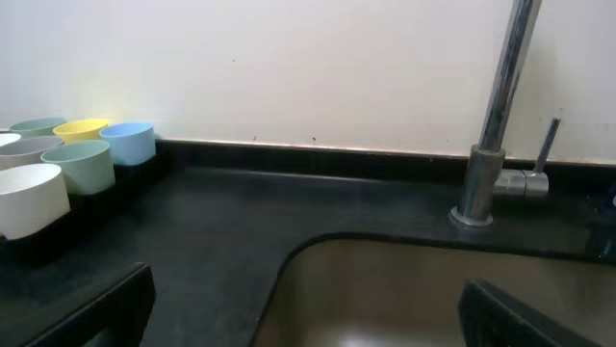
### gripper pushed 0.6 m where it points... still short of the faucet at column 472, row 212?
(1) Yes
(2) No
2

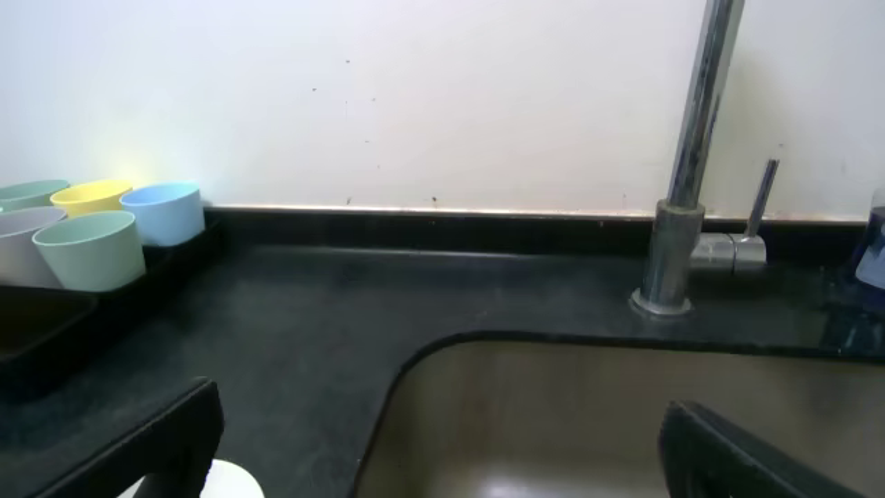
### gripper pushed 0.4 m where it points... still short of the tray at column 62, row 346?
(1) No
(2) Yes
1

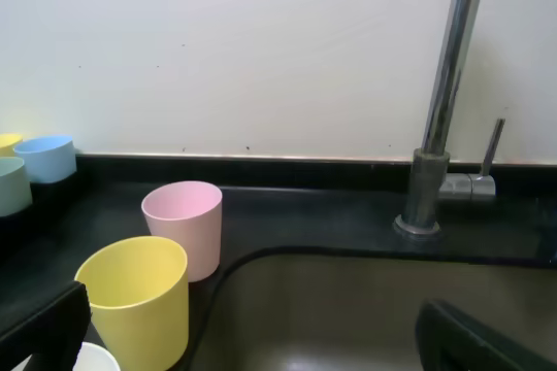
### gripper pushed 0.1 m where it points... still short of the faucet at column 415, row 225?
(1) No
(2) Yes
2

